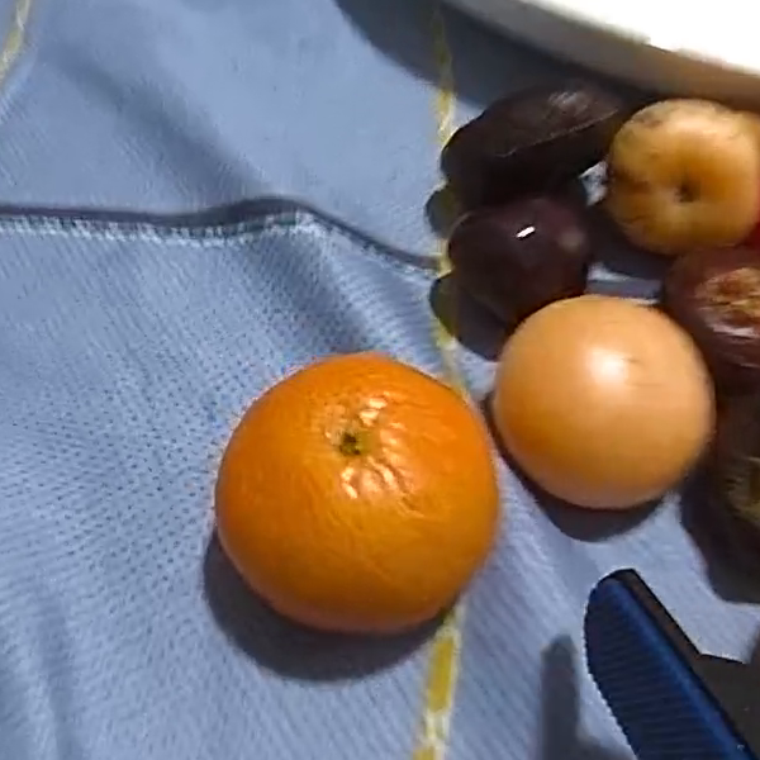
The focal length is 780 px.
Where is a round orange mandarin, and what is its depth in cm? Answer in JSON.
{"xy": [356, 493], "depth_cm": 11.2}
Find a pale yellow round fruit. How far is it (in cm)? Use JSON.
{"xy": [603, 404], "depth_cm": 12.9}
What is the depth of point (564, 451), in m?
0.132
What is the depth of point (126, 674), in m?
0.133
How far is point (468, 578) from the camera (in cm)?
12.0
